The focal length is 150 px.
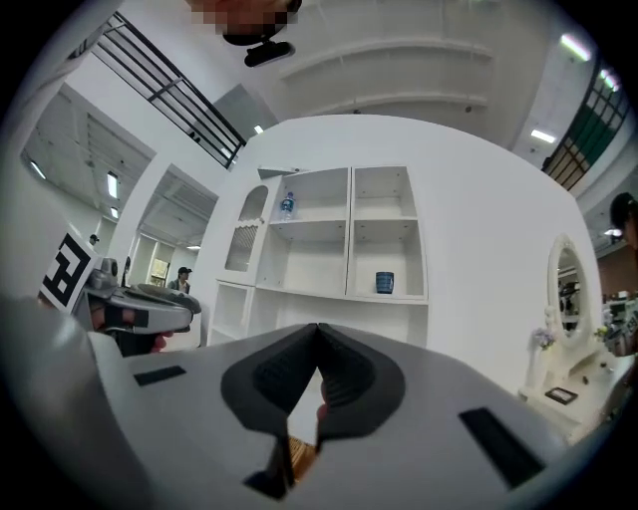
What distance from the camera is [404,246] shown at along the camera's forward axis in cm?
71.5

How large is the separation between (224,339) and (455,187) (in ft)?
5.388

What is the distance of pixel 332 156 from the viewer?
44.95 inches

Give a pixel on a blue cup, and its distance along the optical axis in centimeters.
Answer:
(386,282), 56.6 centimeters

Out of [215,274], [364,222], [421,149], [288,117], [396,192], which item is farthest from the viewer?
[288,117]

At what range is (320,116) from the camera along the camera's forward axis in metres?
1.582

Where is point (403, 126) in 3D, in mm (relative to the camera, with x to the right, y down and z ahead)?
(754, -1142, 1022)

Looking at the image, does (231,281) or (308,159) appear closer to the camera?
(231,281)

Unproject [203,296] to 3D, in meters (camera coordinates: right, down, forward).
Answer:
(-1.123, 0.433, 1.213)

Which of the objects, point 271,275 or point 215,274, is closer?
point 271,275

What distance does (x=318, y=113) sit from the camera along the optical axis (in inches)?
142.79

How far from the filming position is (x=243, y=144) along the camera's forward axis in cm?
226.9

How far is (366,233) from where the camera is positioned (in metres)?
0.695

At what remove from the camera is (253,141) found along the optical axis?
204.1 cm

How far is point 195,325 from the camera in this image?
36.40 inches

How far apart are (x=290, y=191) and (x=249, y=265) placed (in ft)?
1.735

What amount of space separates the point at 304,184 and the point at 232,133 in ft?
8.285

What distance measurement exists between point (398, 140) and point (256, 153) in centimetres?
176.4
